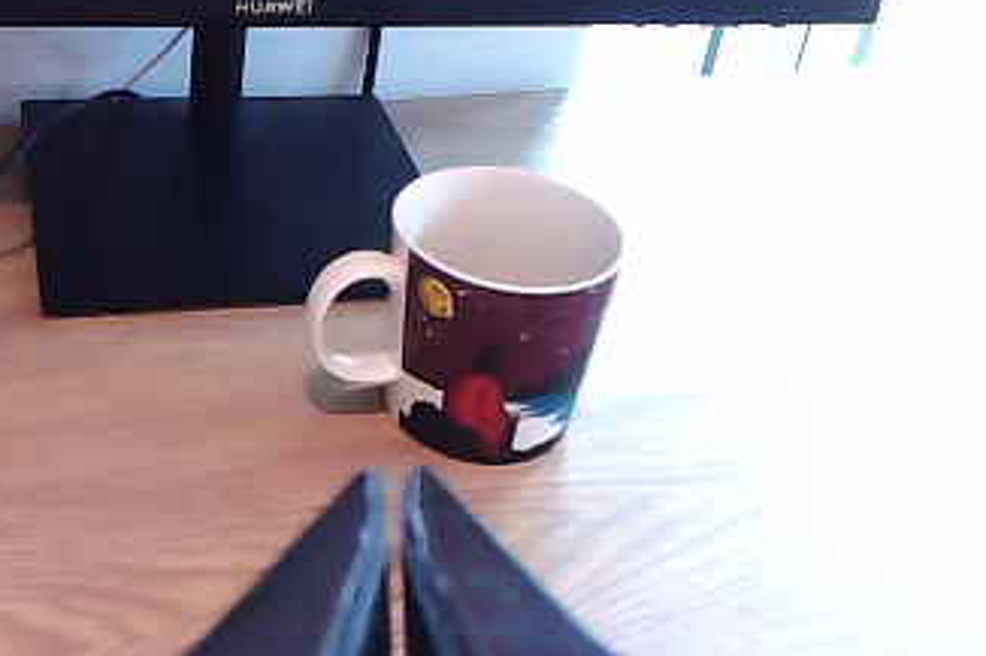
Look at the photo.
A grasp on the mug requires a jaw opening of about 9.1 cm.
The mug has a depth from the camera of 46.0 cm.
